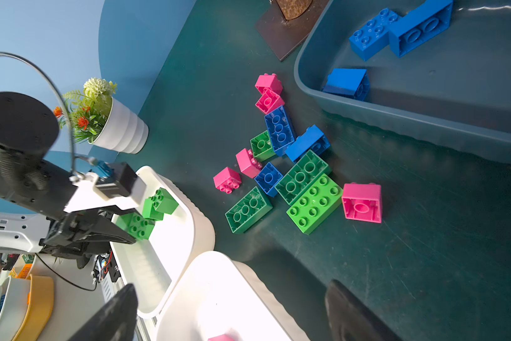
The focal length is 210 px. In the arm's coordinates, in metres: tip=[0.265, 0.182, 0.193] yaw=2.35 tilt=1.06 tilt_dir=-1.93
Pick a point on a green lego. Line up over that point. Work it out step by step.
Green lego: pixel (251, 208)
Spot straight below the gripper: (327, 284)
Offset right in the picture ≈ -0.079 m
Offset up in the picture ≈ 0.092 m
Picture right, in the arm's axes = (cos(yaw), sin(yaw)) = (cos(2.35), sin(2.35)) = (-0.703, 0.711)
Picture up, in the arm's axes = (-sin(yaw), cos(yaw)) = (-0.711, -0.703)
Move = offset right · picture right + offset up · picture up = -0.079 · (-0.703, 0.711) + 0.092 · (-0.711, -0.703) = (-0.010, -0.121) m
Goal = tip + move = (0.265, 0.182) + (-0.010, -0.121) = (0.255, 0.061) m
Distance to move = √((-0.010)² + (-0.121)²) = 0.121 m
Already lined up (within 0.02 m)? 0.121 ≥ 0.02, so no
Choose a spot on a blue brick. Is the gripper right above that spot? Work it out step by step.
Blue brick: pixel (426, 21)
Spot straight below the gripper: (327, 284)
Offset right in the picture ≈ 0.156 m
Offset up in the picture ≈ 0.235 m
Picture right, in the arm's axes = (cos(yaw), sin(yaw)) = (cos(2.35), sin(2.35)) = (-0.703, 0.711)
Picture up, in the arm's axes = (-sin(yaw), cos(yaw)) = (-0.711, -0.703)
Move = offset right · picture right + offset up · picture up = 0.156 · (-0.703, 0.711) + 0.235 · (-0.711, -0.703) = (-0.277, -0.054) m
Goal = tip + move = (0.265, 0.182) + (-0.277, -0.054) = (-0.012, 0.128) m
Distance to move = √((-0.277)² + (-0.054)²) = 0.282 m
Lined up (within 0.02 m)? 0.282 ≥ 0.02, so no
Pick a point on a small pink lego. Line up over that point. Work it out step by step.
Small pink lego: pixel (362, 196)
Spot straight below the gripper: (327, 284)
Offset right in the picture ≈ 0.055 m
Offset up in the picture ≈ 0.072 m
Picture right, in the arm's axes = (cos(yaw), sin(yaw)) = (cos(2.35), sin(2.35)) = (-0.703, 0.711)
Picture up, in the arm's axes = (-sin(yaw), cos(yaw)) = (-0.711, -0.703)
Move = offset right · picture right + offset up · picture up = 0.055 · (-0.703, 0.711) + 0.072 · (-0.711, -0.703) = (-0.090, -0.012) m
Goal = tip + move = (0.265, 0.182) + (-0.090, -0.012) = (0.175, 0.170) m
Distance to move = √((-0.090)² + (-0.012)²) = 0.091 m
Already lined up (within 0.02 m)? 0.091 ≥ 0.02, so no
